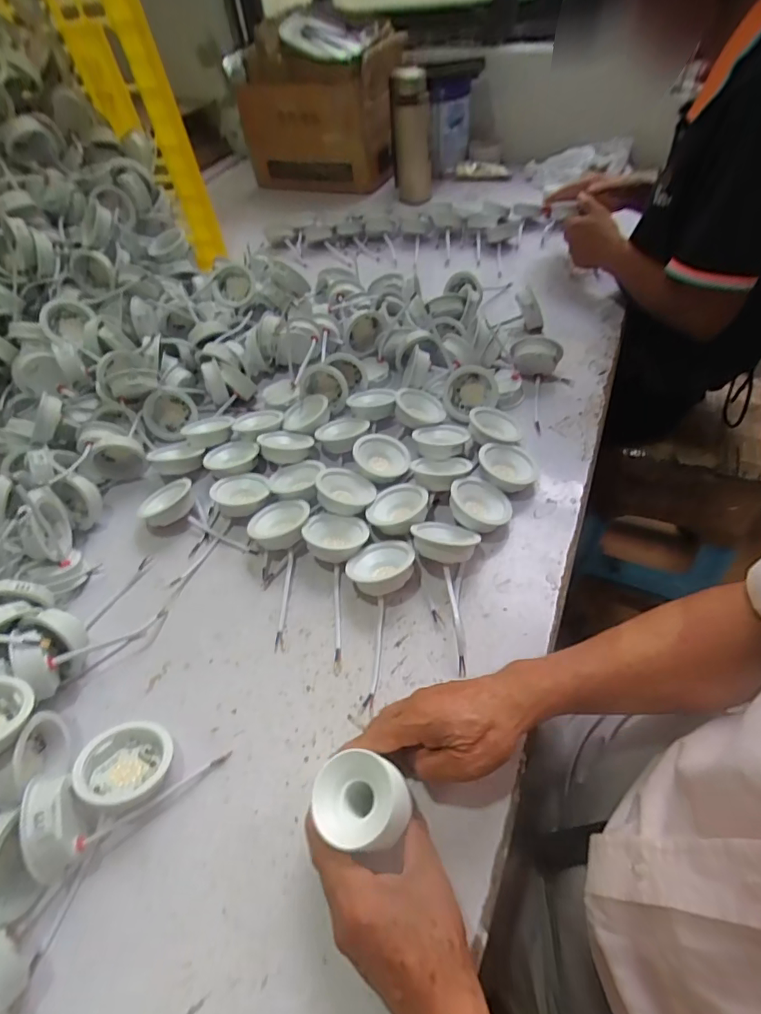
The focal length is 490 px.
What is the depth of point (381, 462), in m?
0.60
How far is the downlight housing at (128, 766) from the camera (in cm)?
40.7
